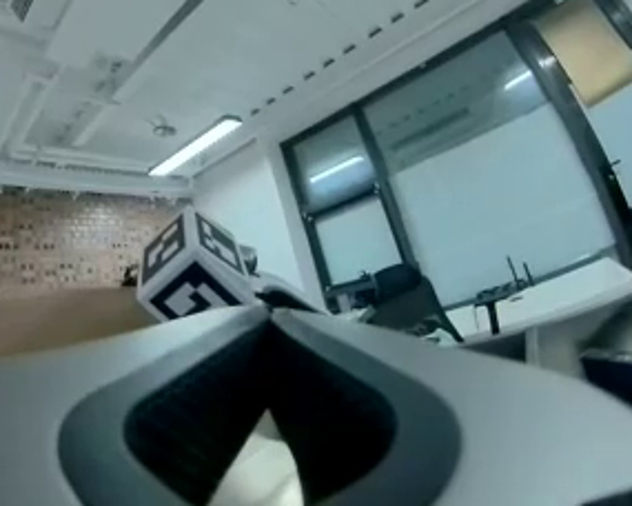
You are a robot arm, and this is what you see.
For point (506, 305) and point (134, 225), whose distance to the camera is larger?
point (134, 225)
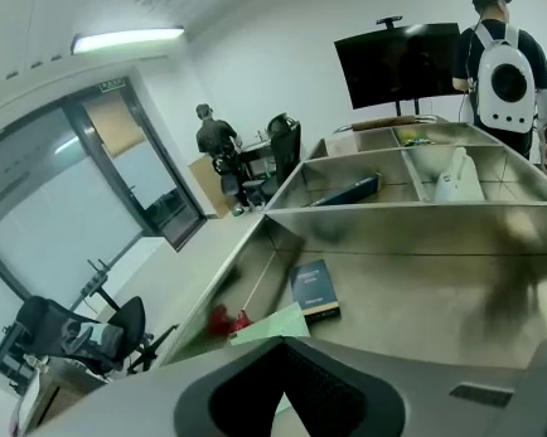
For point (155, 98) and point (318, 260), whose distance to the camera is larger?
point (155, 98)
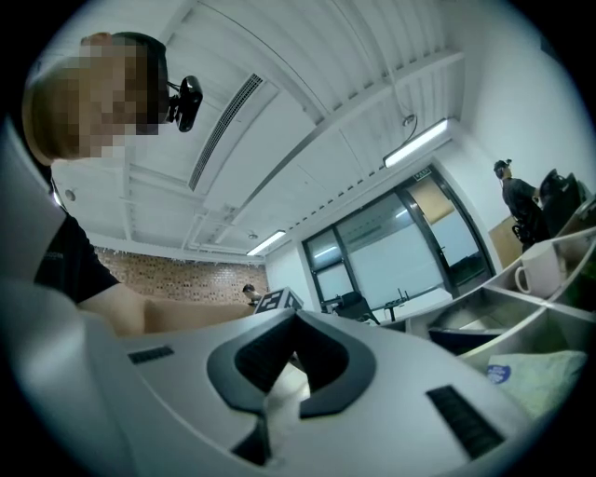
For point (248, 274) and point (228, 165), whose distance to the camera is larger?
point (248, 274)
